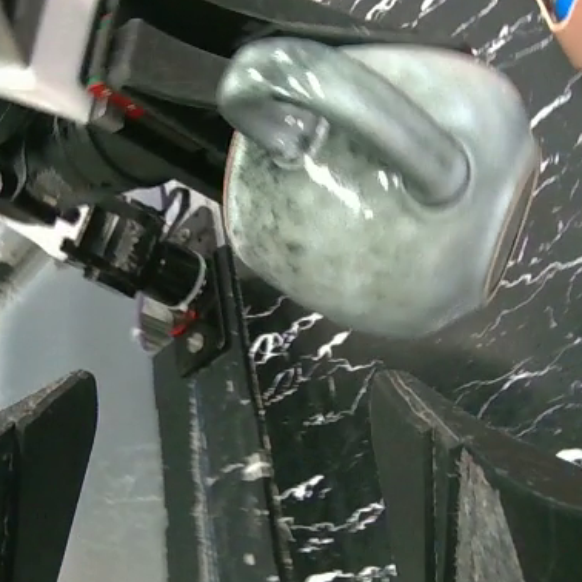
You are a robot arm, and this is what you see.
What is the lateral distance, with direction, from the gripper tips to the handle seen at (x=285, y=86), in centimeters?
Right by 1.3 cm.
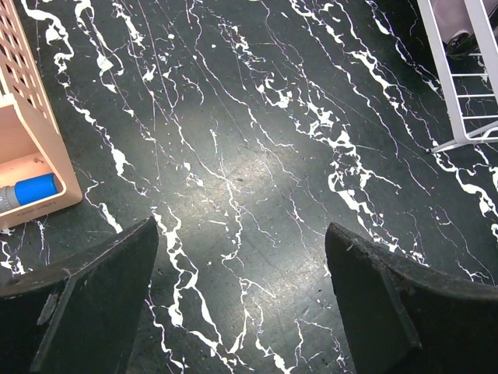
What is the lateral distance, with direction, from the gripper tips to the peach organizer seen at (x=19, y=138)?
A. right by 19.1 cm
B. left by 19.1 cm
B. left by 19.1 cm
